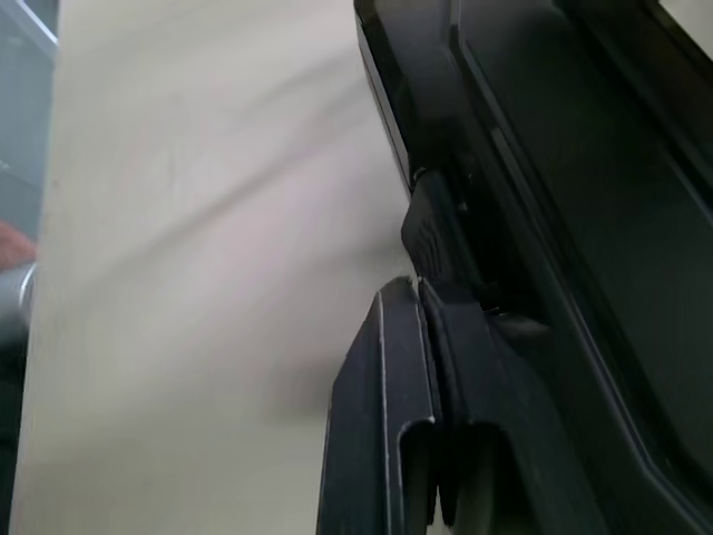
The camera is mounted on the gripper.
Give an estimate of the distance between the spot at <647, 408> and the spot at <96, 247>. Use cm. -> ~16.7 cm
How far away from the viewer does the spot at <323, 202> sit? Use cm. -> ~14.7 cm
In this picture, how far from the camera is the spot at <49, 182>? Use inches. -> ~7.0 in
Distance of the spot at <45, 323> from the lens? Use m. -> ~0.147 m
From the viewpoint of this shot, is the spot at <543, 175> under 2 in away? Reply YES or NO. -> NO
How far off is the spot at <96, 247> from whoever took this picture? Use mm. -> ~157 mm
